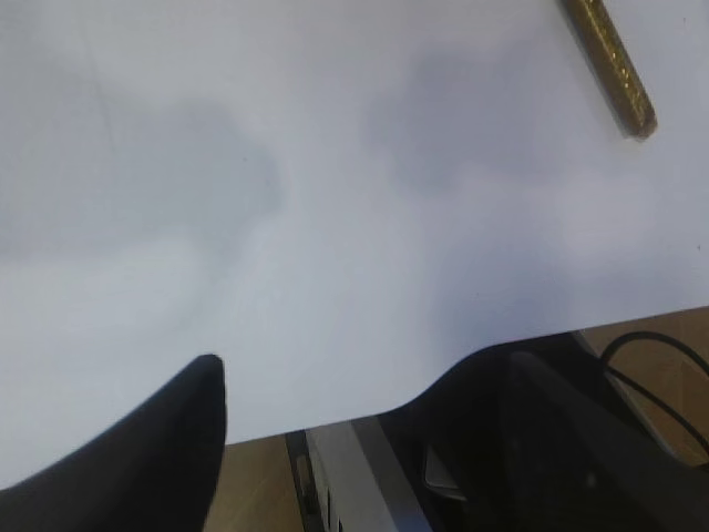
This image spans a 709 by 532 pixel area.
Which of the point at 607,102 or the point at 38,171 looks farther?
the point at 607,102

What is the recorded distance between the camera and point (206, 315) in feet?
0.830

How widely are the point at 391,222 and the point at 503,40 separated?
9.9 cm

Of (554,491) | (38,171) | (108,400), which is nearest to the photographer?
(554,491)

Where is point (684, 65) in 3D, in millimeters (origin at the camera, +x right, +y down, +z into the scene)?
(163, -90, 273)

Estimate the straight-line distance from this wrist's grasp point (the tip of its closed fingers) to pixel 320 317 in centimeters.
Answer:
14.3

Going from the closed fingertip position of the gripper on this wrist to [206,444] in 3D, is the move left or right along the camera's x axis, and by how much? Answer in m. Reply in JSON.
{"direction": "left", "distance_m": 0.031}

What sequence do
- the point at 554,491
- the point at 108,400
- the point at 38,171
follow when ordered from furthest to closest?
the point at 108,400
the point at 38,171
the point at 554,491

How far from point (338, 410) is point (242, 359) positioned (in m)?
0.055

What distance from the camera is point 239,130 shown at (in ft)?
0.793

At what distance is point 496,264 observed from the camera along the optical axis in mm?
274

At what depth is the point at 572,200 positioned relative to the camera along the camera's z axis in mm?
275

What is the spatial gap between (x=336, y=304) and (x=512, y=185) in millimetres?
104

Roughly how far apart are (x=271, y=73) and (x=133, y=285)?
0.112 m

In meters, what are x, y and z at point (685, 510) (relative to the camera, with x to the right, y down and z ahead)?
(0.039, 0.031, 0.065)

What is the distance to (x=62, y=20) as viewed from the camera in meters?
0.224

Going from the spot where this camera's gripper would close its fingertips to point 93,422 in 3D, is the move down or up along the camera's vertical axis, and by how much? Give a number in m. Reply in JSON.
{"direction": "down", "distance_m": 0.049}

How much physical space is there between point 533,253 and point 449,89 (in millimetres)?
92

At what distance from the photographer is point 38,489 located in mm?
70

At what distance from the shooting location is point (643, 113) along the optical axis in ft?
0.857

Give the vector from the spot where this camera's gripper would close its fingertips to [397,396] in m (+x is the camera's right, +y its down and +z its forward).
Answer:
(0.019, 0.044, 0.158)

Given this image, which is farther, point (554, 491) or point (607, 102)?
point (607, 102)

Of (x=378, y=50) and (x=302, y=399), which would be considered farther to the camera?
(x=302, y=399)

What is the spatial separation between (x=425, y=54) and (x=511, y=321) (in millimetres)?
139

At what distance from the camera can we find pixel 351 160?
0.252 m

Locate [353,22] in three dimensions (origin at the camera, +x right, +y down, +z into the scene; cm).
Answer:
(0.0, -10.0, 24.3)

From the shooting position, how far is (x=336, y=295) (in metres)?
0.262
